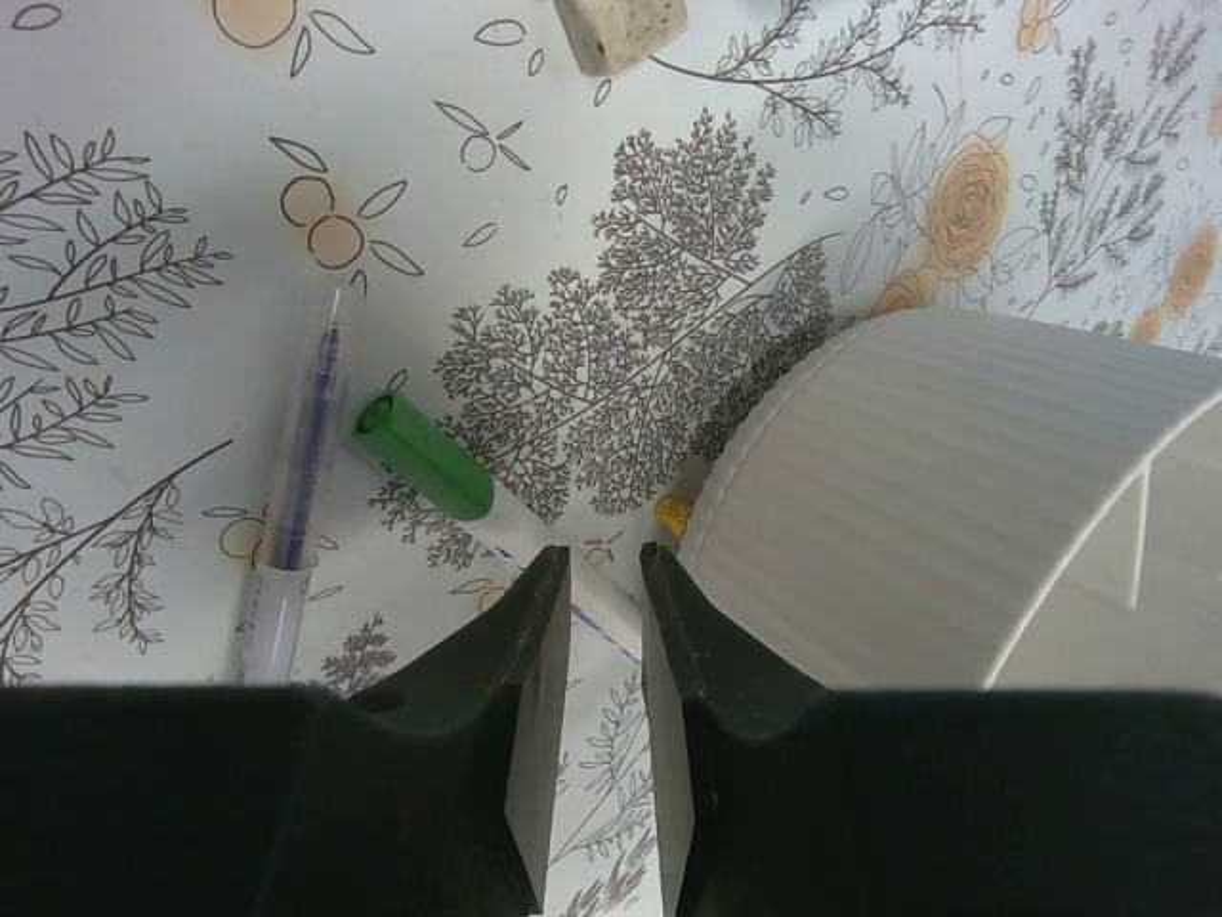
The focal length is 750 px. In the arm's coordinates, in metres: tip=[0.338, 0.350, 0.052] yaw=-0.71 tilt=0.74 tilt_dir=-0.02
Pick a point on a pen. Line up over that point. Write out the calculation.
Pen: pixel (270, 629)
Going straight down, the gripper lands at: (531, 506)
Offset right in the picture ≈ -0.059 m
Offset up in the picture ≈ -0.008 m
Picture right, in the arm's axes = (cos(yaw), sin(yaw)) = (cos(-0.71), sin(-0.71)) = (0.758, -0.652)
Picture up, in the arm's axes = (-sin(yaw), cos(yaw)) = (0.652, 0.758)
Move = offset right × picture right + offset up × picture up = -0.059 × (0.758, -0.652) + (-0.008) × (0.652, 0.758) = (-0.050, 0.032) m
New position = tip + move = (0.338, 0.350) + (-0.050, 0.032) = (0.288, 0.382) m
Length of the move = √((-0.050)² + 0.032²) = 0.059 m
Lined up already (within 0.02 m)? 0.059 ≥ 0.02, so no
